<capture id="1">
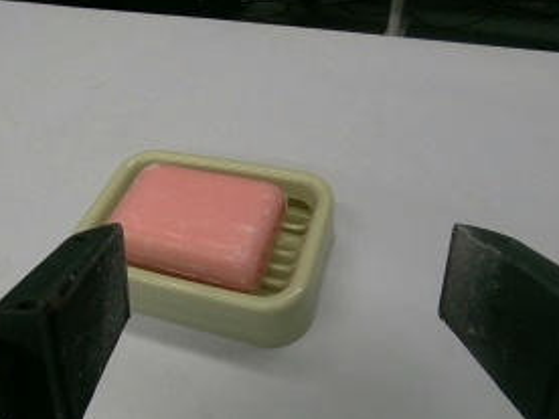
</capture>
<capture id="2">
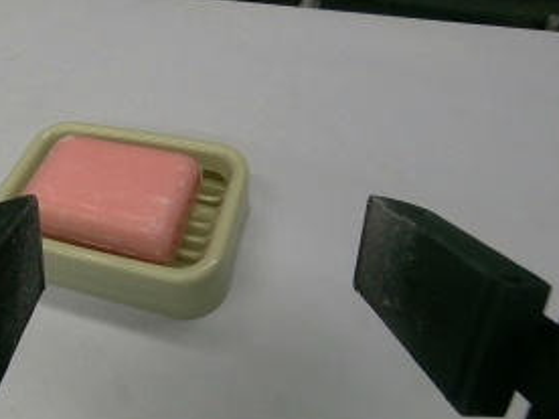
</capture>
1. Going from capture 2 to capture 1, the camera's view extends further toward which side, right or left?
left
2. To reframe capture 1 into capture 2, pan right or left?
right
